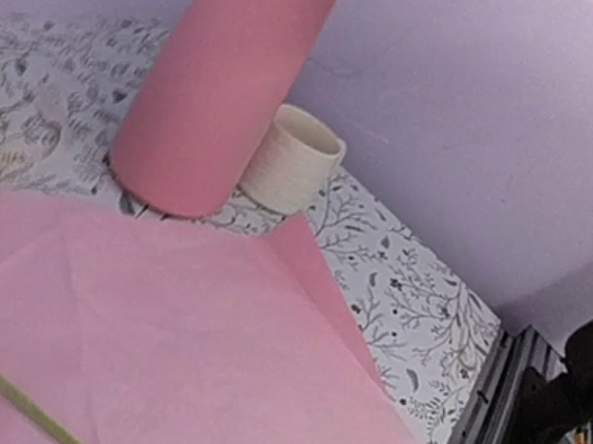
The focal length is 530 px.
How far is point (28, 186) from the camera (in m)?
0.418
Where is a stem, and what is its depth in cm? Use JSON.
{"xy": [22, 404], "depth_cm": 27.7}
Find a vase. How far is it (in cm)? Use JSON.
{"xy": [221, 77], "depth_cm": 39.4}
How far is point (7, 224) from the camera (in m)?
0.365
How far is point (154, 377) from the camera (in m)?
0.340
